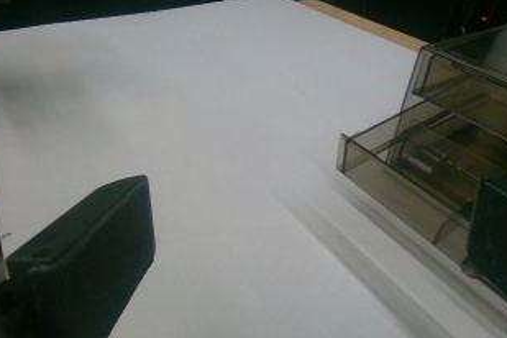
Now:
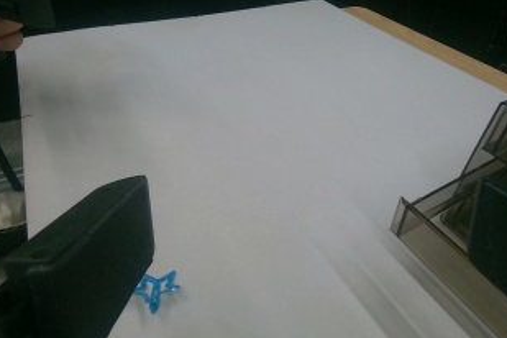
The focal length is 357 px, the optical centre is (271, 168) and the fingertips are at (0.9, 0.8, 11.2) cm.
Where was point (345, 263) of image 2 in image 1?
[300, 205]
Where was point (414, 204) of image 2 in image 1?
[353, 137]
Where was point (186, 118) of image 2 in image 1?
[149, 99]
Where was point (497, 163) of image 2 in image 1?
[428, 103]
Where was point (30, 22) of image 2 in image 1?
out of view
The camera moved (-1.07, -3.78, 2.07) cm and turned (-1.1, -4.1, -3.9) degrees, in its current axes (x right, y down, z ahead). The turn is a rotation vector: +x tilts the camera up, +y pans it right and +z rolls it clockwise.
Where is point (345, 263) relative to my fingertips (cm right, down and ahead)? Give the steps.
Same point in image 1: (300, 205)
Lens distortion: small
Corrected for the turn = (300, 205) rotated by (1.1, 4.1, 3.9) degrees = (323, 201)
Shift in y = 201 - 263 = -62 px
Pixels from centre = 201 - 168 = 33 px
Depth = (focal length × move down - pixels from centre × move ahead) / shift = (357 × (-3.78) - 33 × 2.07) / (-62) = (-1349.46 - 68.31) / (-62) = -1417.77 / (-62) = 22.9 cm
Right of the camera = (x - centre x) × depth / focal length = (345 - 271) × 22.9 / 357 = 4.7 cm
Down from the camera = (y - centre y) × depth / focal length = (263 - 168) × 22.9 / 357 = 6.1 cm
Offset = (right, down, depth) - fingertips = (4.7, 6.1, 22.9) - (0.9, 0.8, 11.2) = (3.8, 5.3, 11.7) cm
Would the fingertips close on that exact spot? no
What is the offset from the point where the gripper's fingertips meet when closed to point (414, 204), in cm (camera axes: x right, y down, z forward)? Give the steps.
Same point in image 1: (353, 137)
Lens distortion: small
Corrected for the turn = (353, 137) rotated by (1.1, 4.1, 3.9) degrees = (383, 136)
Shift in y = 136 - 204 = -68 px
Pixels from centre = 136 - 168 = -32 px
Depth = (focal length × move down - pixels from centre × move ahead) / shift = (357 × (-3.78) - (-32) × 2.07) / (-68) = (-1349.46 - (-66.24)) / (-68) = -1283.22 / (-68) = 18.9 cm
Right of the camera = (x - centre x) × depth / focal length = (414 - 271) × 18.9 / 357 = 7.6 cm
Down from the camera = (y - centre y) × depth / focal length = (204 - 168) × 18.9 / 357 = 1.9 cm
Offset = (right, down, depth) - fingertips = (7.6, 1.9, 18.9) - (0.9, 0.8, 11.2) = (6.7, 1.1, 7.7) cm
Would the fingertips close on that exact spot? no
